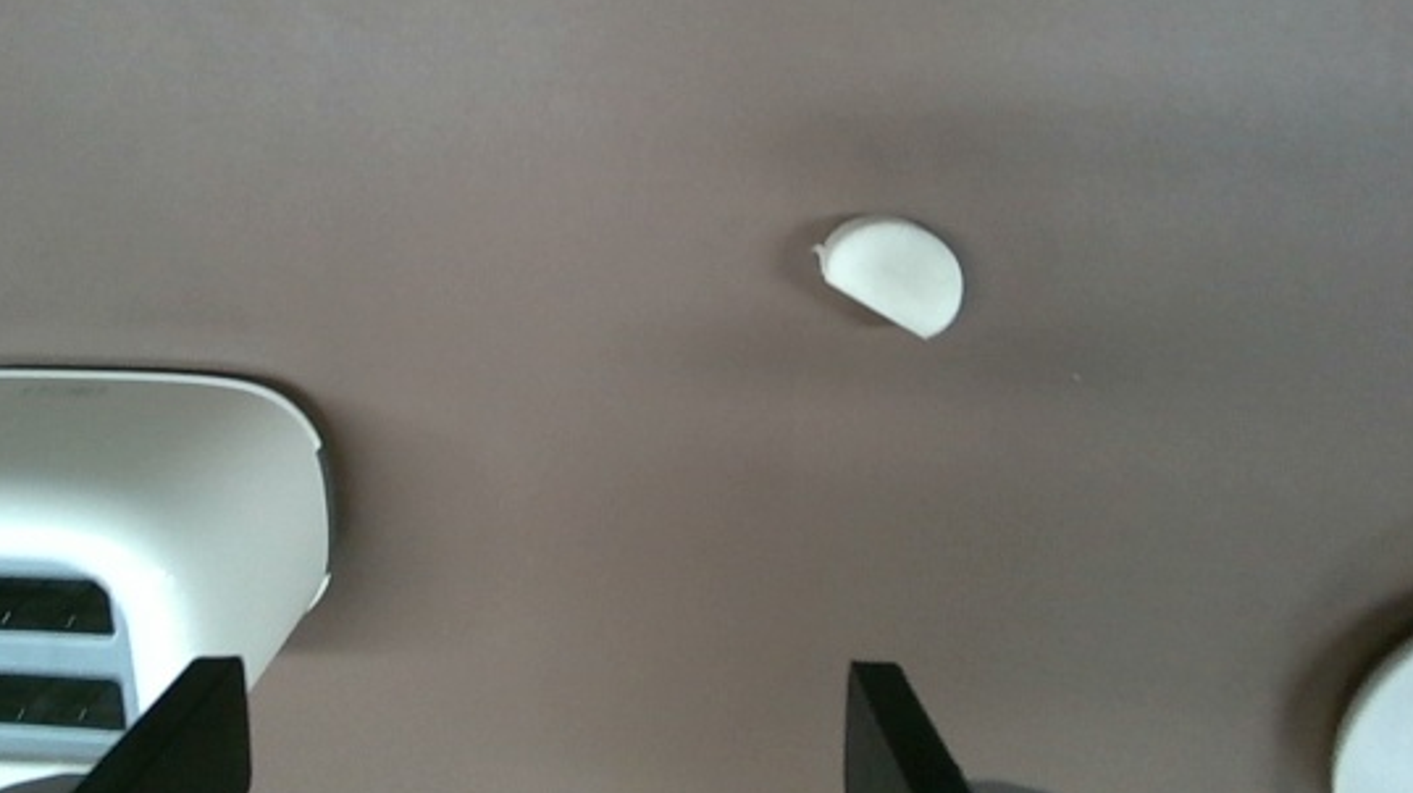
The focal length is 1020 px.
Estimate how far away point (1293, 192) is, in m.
0.467
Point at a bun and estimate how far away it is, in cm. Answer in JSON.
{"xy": [896, 277], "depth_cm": 44.9}
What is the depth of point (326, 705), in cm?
56.1
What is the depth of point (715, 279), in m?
0.491
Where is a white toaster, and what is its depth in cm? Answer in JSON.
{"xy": [53, 536], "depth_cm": 36.7}
